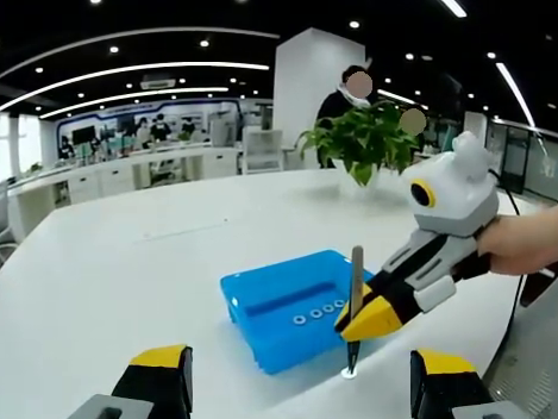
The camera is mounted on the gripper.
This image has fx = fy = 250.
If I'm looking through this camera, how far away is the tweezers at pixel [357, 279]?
About 185 millimeters.
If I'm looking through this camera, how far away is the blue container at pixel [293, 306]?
About 305 millimeters.
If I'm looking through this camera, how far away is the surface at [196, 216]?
About 653 millimeters.
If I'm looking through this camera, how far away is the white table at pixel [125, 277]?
About 360 millimeters.
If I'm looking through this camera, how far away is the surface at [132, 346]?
About 225 millimeters.
